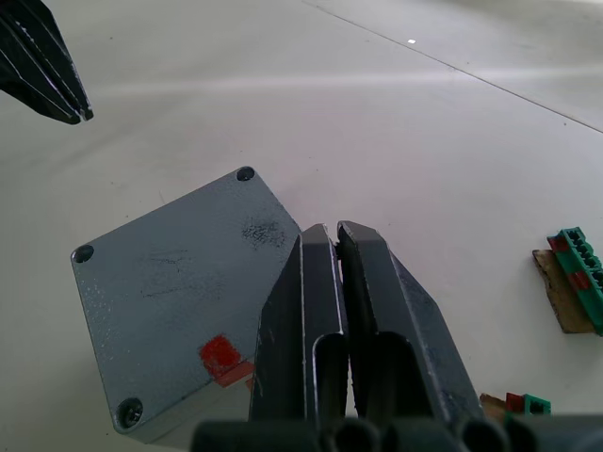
(1) Report the point-to-point distance between pixel [41, 23] and pixel [489, 315]. I need it in metres. Roughly is fine. Format: JSON
Solution: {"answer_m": 0.21}
(2) When you look at this photo, can you tell me which of the two, pixel [267, 189] or pixel [441, 58], is positioned farther away from the camera that took it? Format: JSON
Solution: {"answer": "pixel [441, 58]"}
(3) I need to know which is nearer the camera, pixel [149, 381] or pixel [41, 23]. Format: JSON
Solution: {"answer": "pixel [149, 381]"}
(4) Estimate the camera's range to pixel [110, 379]. I need it in metres. Roughly is fine. Format: JSON
Solution: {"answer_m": 0.10}
(5) How far from the camera would you say pixel [489, 315] is, in metres? Roughly is fine. Format: JSON
Solution: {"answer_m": 0.15}
(6) what is distance between pixel [441, 58] and pixel [267, 189]
I need it in metres. Roughly is fine. Format: JSON
Solution: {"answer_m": 0.22}
